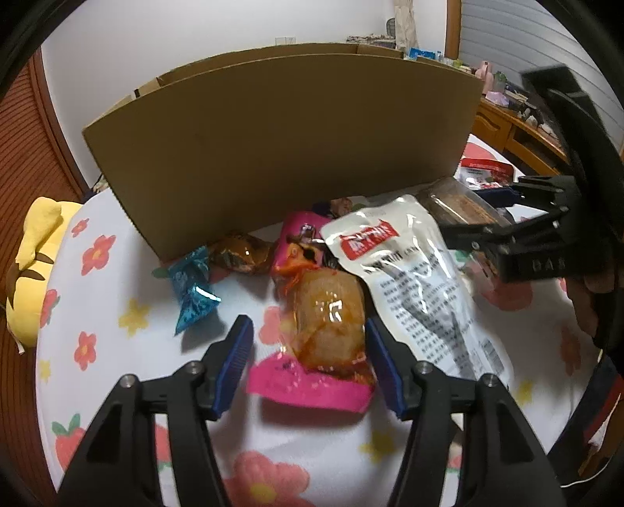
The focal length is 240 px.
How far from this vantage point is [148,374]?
0.116m

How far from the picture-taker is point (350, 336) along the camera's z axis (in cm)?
10.3

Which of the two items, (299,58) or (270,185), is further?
(270,185)

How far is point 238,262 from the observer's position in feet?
0.490

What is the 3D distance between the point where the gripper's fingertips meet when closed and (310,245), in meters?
0.044

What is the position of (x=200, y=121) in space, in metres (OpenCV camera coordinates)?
(-0.057, -0.071, 0.100)

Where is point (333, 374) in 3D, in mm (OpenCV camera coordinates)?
(11, 52, 99)

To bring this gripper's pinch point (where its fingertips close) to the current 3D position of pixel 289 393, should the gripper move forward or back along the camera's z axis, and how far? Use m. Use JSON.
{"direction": "back", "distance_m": 0.042}

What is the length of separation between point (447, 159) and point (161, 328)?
28.7 cm

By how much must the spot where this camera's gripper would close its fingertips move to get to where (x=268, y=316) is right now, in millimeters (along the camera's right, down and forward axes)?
(-25, 1, 12)

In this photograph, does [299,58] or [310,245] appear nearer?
[299,58]

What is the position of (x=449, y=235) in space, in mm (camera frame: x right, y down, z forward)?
(98, -17, 148)

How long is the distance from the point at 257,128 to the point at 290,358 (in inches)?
4.75

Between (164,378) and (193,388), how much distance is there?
17 millimetres

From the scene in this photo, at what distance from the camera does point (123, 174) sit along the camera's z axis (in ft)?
0.329

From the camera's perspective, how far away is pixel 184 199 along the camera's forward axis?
135 mm

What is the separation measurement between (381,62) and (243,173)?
0.111m

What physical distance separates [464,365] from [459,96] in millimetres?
200

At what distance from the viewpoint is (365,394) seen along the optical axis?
0.094 meters

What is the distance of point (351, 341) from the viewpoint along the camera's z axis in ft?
0.335

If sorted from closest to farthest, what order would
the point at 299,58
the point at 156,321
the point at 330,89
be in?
the point at 299,58 < the point at 330,89 < the point at 156,321

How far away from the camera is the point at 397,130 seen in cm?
15.2

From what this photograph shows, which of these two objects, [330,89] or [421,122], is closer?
[330,89]

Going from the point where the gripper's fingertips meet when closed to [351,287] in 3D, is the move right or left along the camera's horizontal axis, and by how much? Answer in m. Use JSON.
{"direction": "right", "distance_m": 0.021}

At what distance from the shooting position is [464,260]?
160 millimetres

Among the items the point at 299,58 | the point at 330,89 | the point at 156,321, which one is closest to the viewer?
the point at 299,58

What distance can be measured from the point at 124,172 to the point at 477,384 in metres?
0.196
